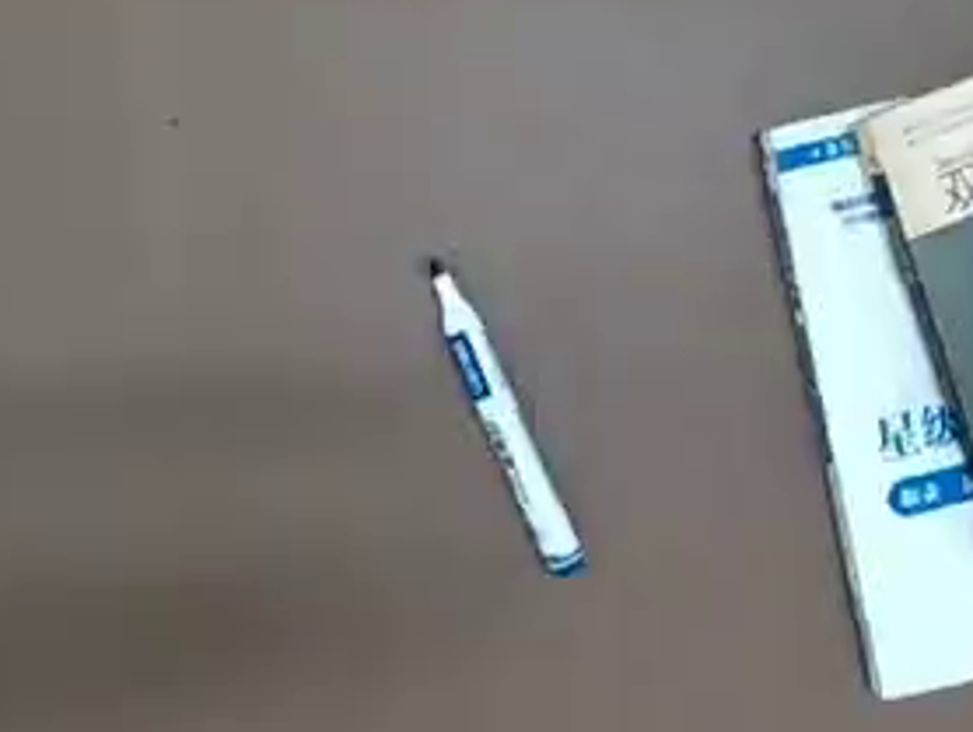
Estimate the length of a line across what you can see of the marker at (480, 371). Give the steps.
True size ≈ 13.8 cm
Edge pixels: (430, 260), (571, 573)
Size in pixels = √((571 - 430)² + (573 - 260)²) = 343 px
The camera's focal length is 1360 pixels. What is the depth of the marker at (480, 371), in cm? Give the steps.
Distance = focal length × true size / size in pixels = 1360 × 13.8 / 343 = 54.7 cm
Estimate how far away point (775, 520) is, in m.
0.558
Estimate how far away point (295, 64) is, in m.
0.530
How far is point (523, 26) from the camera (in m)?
0.532
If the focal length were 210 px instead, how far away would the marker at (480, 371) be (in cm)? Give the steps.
Distance = focal length × true size / size in pixels = 210 × 13.8 / 343 = 8.4 cm
